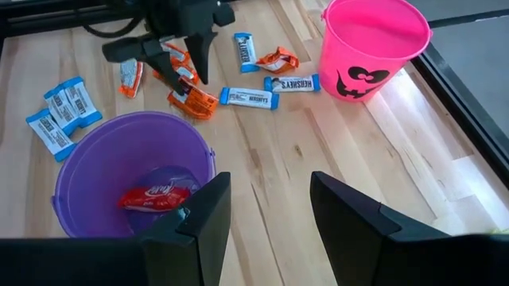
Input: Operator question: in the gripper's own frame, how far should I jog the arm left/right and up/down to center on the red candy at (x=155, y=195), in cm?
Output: left: 13.7, down: 12.4
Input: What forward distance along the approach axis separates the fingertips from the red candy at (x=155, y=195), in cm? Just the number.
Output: 19.0
